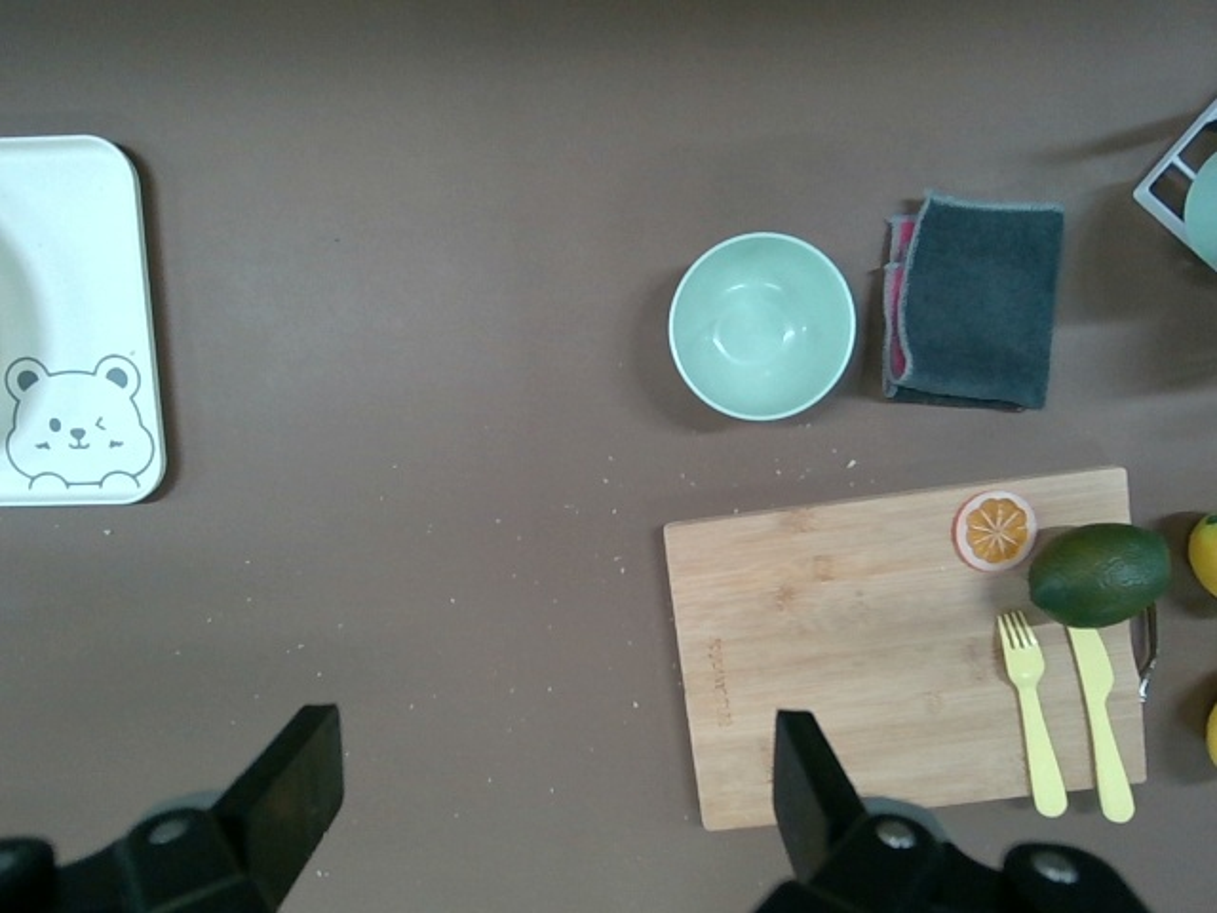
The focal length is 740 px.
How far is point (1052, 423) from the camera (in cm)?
52.5
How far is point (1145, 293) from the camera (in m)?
0.513
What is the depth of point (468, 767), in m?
0.575
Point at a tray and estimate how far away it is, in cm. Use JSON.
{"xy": [77, 381], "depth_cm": 55.1}
